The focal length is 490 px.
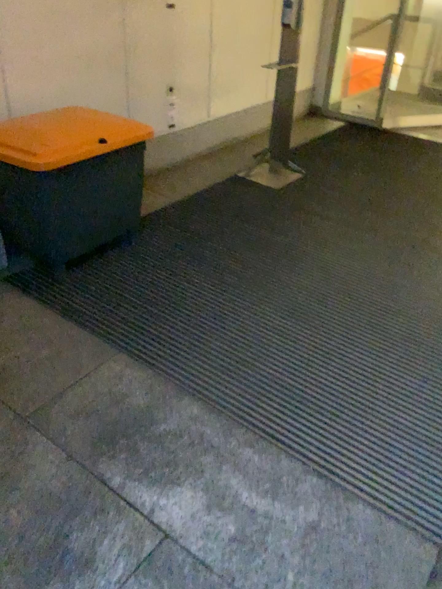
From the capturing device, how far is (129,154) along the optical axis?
8.44ft

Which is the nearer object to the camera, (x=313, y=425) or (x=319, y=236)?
(x=313, y=425)

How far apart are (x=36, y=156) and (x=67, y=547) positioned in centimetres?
158

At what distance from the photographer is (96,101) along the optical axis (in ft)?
10.4

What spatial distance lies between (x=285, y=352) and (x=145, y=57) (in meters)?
2.35

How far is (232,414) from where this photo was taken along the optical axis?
188cm

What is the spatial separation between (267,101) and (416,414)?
3810mm

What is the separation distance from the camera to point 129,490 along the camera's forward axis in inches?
62.3

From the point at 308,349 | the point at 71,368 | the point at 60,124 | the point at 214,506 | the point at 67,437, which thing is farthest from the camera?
the point at 60,124

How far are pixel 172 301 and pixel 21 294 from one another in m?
0.77

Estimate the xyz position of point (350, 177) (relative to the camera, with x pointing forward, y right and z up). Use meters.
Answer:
(4.12, 1.10, 0.94)

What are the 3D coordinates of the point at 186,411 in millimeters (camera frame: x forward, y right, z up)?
(1879, -129, -476)

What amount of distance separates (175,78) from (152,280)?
185 cm

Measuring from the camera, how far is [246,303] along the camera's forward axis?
251 cm

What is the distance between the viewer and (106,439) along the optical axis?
1.75 m

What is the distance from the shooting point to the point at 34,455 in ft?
5.50

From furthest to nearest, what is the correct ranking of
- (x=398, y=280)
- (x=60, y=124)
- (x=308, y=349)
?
1. (x=398, y=280)
2. (x=60, y=124)
3. (x=308, y=349)

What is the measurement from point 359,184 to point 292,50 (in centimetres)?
116

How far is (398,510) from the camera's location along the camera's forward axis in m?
1.58

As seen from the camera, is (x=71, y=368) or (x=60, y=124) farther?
(x=60, y=124)

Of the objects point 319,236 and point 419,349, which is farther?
point 319,236

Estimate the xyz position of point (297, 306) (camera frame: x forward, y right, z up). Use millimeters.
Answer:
(2518, 396, -92)

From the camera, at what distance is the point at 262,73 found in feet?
15.3
